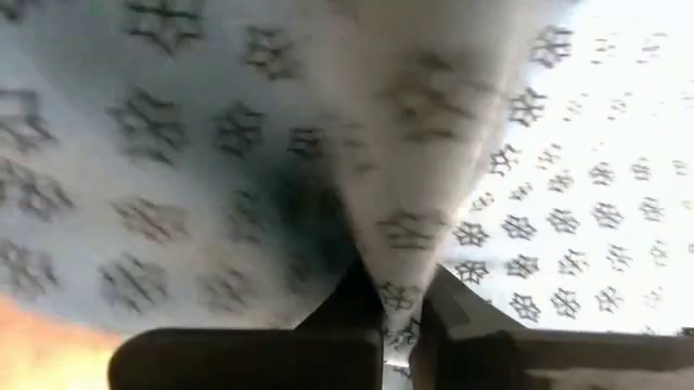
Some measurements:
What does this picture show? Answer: A close-up view shows black gripper fingers pinching a fold of pale fabric printed with dark star- or snowflake-like shapes.
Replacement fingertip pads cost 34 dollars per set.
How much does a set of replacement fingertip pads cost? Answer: A set of replacement fingertip pads costs 34 dollars.
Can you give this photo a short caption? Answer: Gripper pinching patterned fabric
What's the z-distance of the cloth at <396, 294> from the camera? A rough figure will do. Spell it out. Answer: Eight centimetres.
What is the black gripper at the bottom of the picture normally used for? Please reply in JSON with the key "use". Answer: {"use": "grasping and holding objects"}
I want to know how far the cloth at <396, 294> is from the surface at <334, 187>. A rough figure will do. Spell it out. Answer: Three centimetres.
